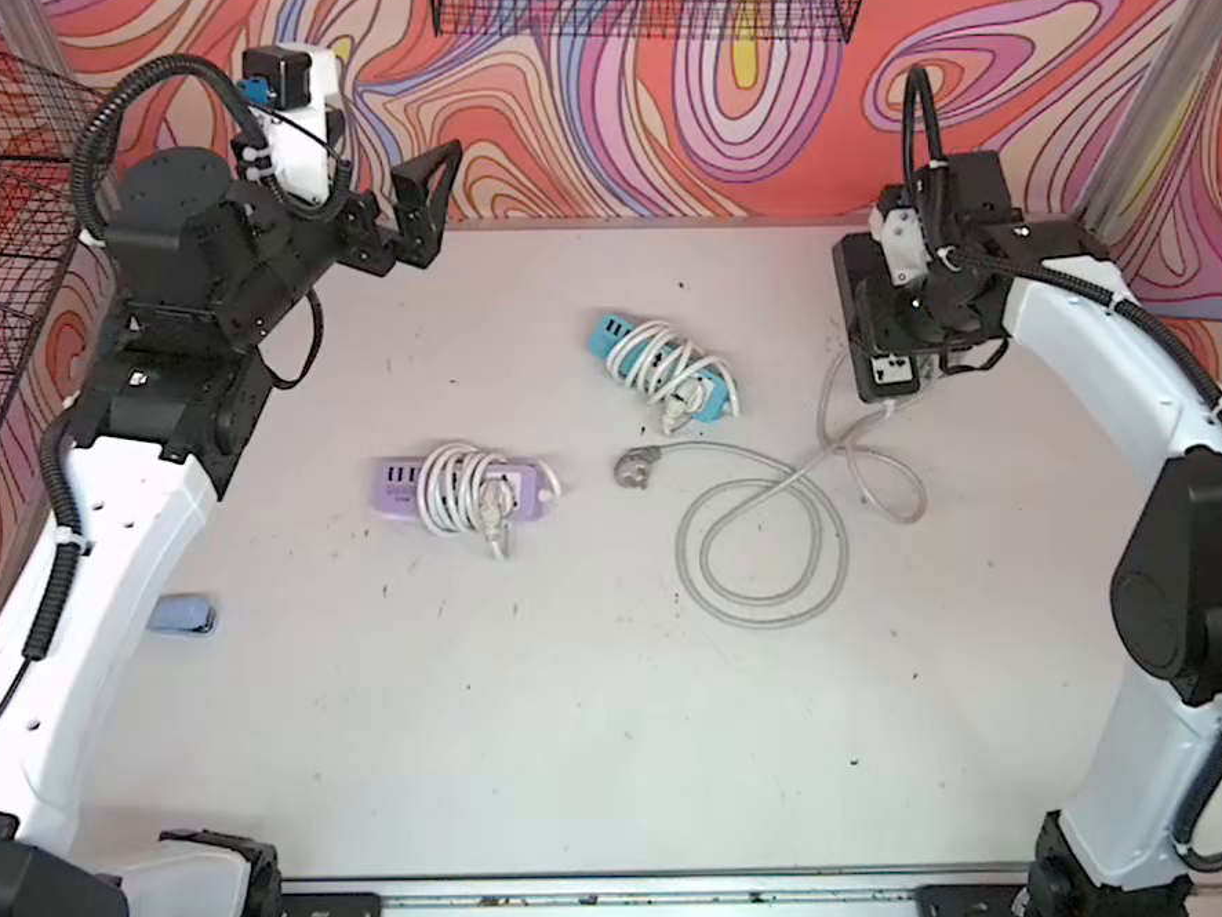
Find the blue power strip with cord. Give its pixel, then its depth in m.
(688, 388), 0.997 m
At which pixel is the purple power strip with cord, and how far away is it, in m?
(462, 490), 0.920 m
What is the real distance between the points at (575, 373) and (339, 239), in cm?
49.9
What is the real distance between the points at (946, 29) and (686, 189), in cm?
33.8
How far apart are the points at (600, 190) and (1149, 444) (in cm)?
77.7
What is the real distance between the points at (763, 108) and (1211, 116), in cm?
45.7
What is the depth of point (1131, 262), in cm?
120.0
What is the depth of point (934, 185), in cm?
76.4
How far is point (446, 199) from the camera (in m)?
0.66
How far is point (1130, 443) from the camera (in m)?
0.56
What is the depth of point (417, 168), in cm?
61.6
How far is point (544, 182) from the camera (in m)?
1.22
